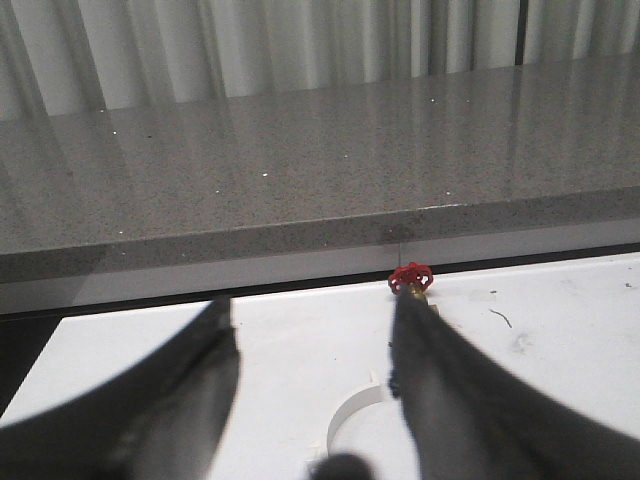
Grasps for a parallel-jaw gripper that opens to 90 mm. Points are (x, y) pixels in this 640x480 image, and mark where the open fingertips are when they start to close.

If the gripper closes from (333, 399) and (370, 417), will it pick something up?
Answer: Yes

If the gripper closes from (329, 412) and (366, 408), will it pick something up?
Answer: No

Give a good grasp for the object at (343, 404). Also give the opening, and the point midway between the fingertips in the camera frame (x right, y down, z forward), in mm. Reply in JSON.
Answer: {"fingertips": [[340, 385], [353, 445]], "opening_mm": 64, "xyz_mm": [23, 173, 436]}

